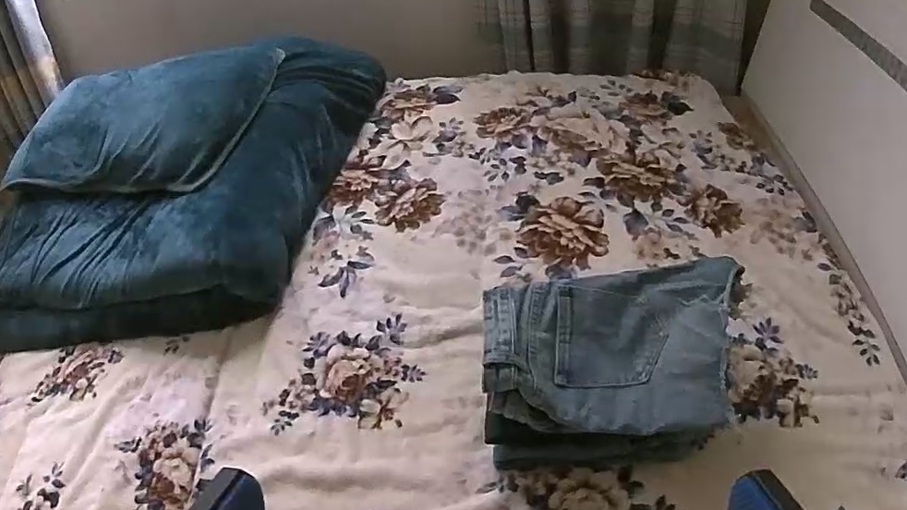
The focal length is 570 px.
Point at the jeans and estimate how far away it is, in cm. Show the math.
Pixel: (598, 369)
Edges: (484, 367), (724, 359)
Apparent size = sqrt((724 - 484)^2 + (367 - 359)^2) = 240 px
True size: about 26.3 cm
Distance = focal length * true size / apparent size = 570 * 26.3 / 240 = 62.5 cm
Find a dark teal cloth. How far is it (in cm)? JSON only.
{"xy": [157, 127], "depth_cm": 94.6}
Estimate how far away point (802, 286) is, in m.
0.87
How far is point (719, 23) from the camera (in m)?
1.34
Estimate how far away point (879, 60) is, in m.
0.83
